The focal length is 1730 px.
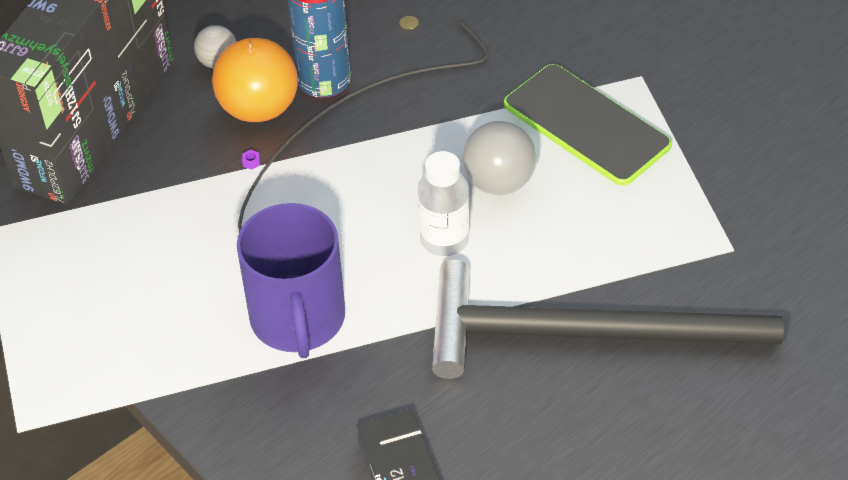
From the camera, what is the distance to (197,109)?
1702mm

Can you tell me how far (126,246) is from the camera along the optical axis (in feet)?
5.222

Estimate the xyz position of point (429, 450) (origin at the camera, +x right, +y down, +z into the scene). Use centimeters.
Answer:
(0.5, 17.6, 144.4)

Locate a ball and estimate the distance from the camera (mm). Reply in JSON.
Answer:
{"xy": [499, 158], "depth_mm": 1567}

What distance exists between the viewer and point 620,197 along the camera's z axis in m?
1.613

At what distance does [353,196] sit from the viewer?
162.3 centimetres

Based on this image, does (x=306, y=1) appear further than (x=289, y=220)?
Yes

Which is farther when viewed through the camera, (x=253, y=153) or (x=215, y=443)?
(x=253, y=153)

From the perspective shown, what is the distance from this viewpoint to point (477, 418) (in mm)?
1463

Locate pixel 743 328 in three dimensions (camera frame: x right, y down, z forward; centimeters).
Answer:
(27.4, 7.6, 148.5)

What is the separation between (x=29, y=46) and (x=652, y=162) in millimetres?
582

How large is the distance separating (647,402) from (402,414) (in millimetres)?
210

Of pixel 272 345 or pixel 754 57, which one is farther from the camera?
pixel 754 57

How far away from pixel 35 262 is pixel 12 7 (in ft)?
1.292

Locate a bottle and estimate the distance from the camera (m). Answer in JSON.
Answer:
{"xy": [443, 206], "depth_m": 1.520}

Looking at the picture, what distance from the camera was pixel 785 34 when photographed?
1.746 metres

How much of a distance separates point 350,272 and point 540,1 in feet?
1.312

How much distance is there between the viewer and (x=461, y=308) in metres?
1.504

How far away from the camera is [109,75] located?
1628 mm
